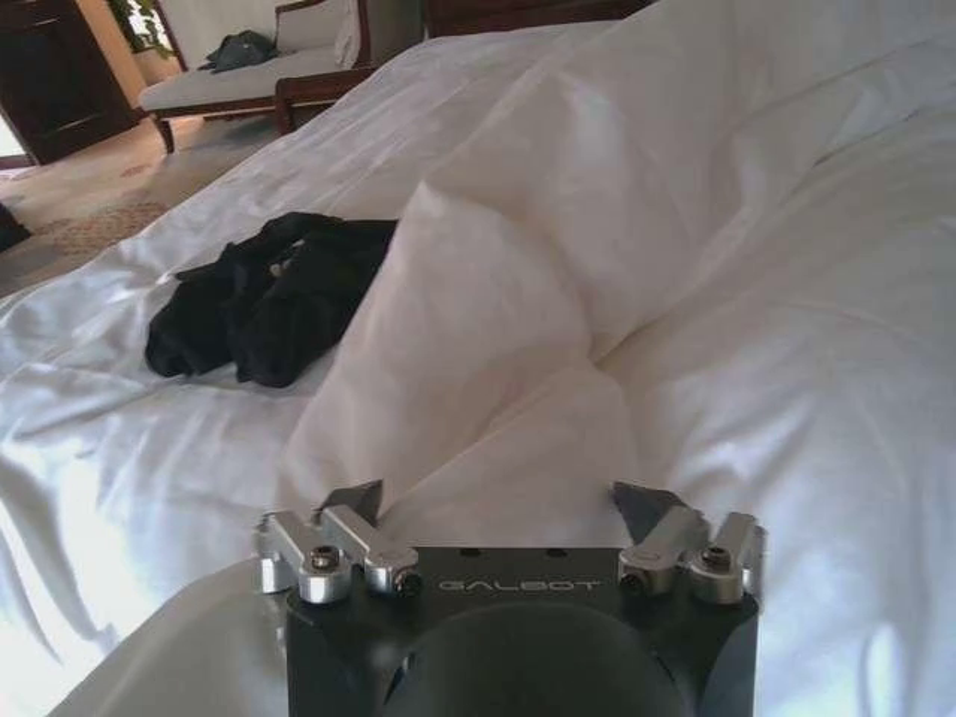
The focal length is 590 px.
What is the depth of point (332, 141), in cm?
110.9
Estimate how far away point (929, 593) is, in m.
0.287
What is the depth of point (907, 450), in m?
0.306
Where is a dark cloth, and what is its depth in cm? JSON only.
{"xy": [247, 48], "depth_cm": 357.4}
